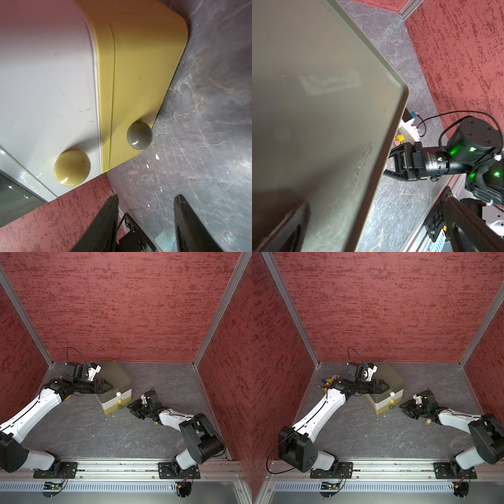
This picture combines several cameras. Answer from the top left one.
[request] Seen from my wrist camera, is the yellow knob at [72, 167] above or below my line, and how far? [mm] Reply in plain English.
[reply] Offset is 9 mm up.
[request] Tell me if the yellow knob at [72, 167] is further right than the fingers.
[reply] No
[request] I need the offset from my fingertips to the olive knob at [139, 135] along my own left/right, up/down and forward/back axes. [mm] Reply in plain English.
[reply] About 5 mm to the left, 13 mm up and 61 mm forward.
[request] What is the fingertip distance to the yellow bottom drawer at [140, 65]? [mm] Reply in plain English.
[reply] About 88 mm from the yellow bottom drawer at [140, 65].
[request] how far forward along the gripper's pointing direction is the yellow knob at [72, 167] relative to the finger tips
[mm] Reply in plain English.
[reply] 22 mm in the pointing direction.
